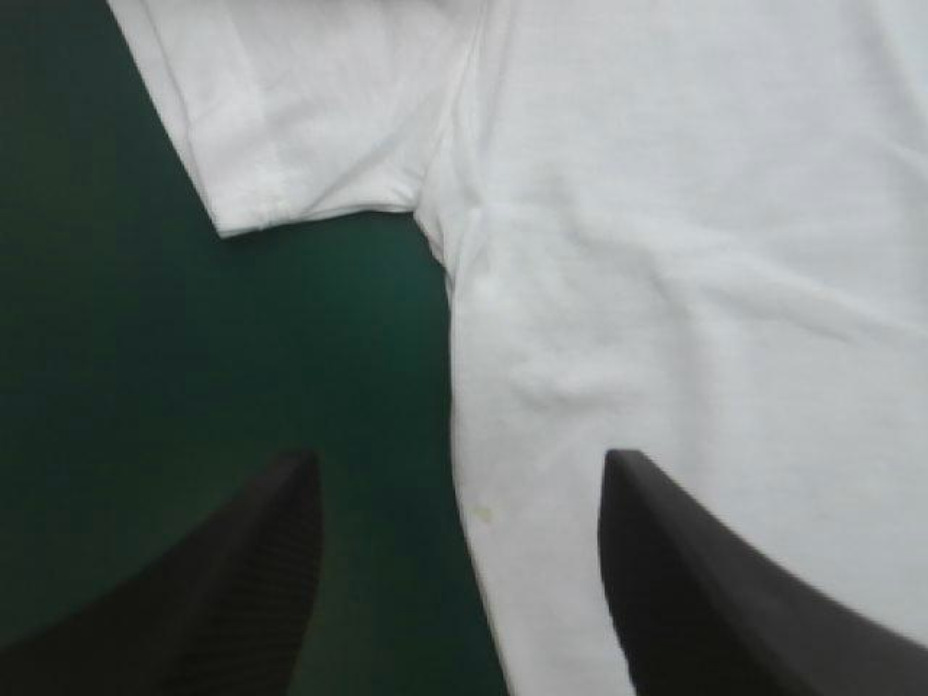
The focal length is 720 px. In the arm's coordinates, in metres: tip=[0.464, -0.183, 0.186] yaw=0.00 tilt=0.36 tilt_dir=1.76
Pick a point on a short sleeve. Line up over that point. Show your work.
Short sleeve: pixel (303, 116)
Where the gripper would land: (487, 405)
Error right in the image ≈ -0.057 m
Error up in the image ≈ 0.095 m
Image right, in the arm's axes = (cos(yaw), sin(yaw)) = (cos(0.00), sin(0.00)) = (1.000, 0.000)
Image up, in the arm's axes = (-sin(yaw), cos(yaw)) = (0.000, 1.000)
Move = error right × image right + error up × image up = -0.057 × (1.000, 0.000) + 0.095 × (0.000, 1.000) = (-0.057, 0.095) m
Goal = tip + move = (0.464, -0.183) + (-0.057, 0.095) = (0.407, -0.088) m
Length of the move = √((-0.057)² + 0.095²) = 0.111 m
Lined up already (within 0.02 m)? 0.111 ≥ 0.02, so no
